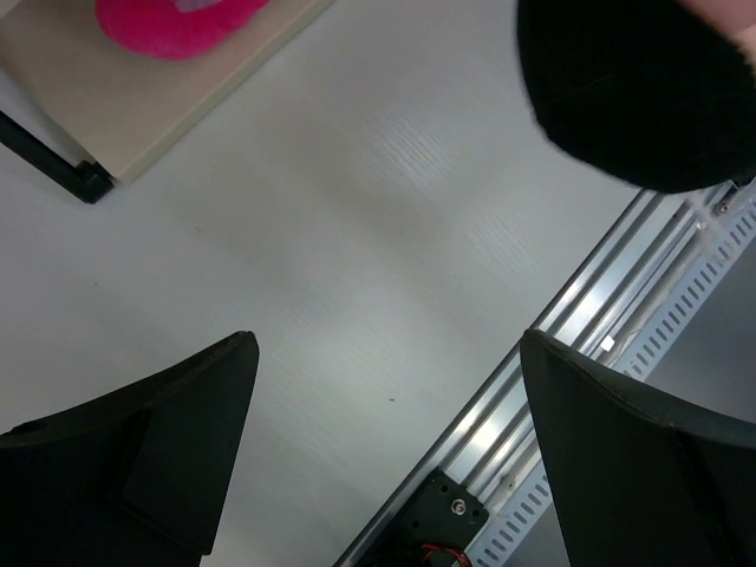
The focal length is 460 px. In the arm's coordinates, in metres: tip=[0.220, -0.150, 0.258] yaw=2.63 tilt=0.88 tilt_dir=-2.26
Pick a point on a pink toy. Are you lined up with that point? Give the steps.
Pink toy: at (156, 28)
Spot straight below the gripper: (330, 305)
Offset right in the picture ~ -0.109 m
Offset up in the picture ~ 0.169 m
Picture right, in the arm's axes = (cos(yaw), sin(yaw)) = (cos(2.63), sin(2.63)) = (-0.872, 0.490)
Picture up, in the arm's axes = (-sin(yaw), cos(yaw)) = (-0.490, -0.872)
Move = offset right * picture right + offset up * picture up = -0.109 * (-0.872, 0.490) + 0.169 * (-0.490, -0.872) = (0.012, -0.201) m
Goal = tip + move = (0.220, -0.150) + (0.012, -0.201) = (0.232, -0.351) m
Length of the move = sqrt(0.012**2 + (-0.201)**2) = 0.201 m
Lined up (within 0.02 m)? 0.201 >= 0.02, so no
